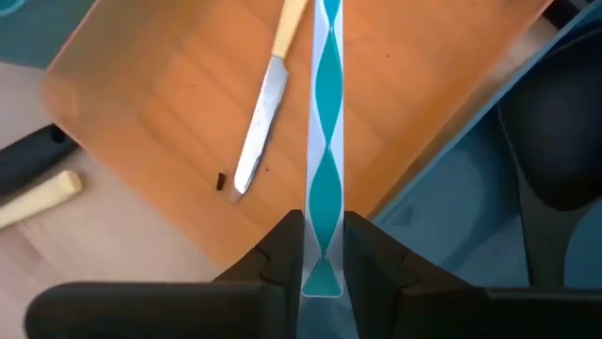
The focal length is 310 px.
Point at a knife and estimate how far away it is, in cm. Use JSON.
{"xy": [277, 74], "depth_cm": 21.5}
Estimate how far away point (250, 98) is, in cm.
22.3
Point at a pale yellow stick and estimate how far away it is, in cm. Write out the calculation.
Location: (61, 186)
Edge pixels: (32, 188), (44, 209)
Size in pixels = √((44 - 32)² + (209 - 188)²) = 24 px
True size ≈ 1.9 cm
Depth = focal length · true size / size in pixels = 310 · 1.9 / 24 = 24.5 cm
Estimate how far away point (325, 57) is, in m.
0.095
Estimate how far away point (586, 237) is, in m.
0.191
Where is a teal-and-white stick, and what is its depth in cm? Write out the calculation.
Location: (324, 184)
Edge pixels: (308, 147), (344, 149)
Size in pixels = √((344 - 308)² + (149 - 147)²) = 36 px
True size ≈ 1.1 cm
Depth = focal length · true size / size in pixels = 310 · 1.1 / 36 = 9.5 cm
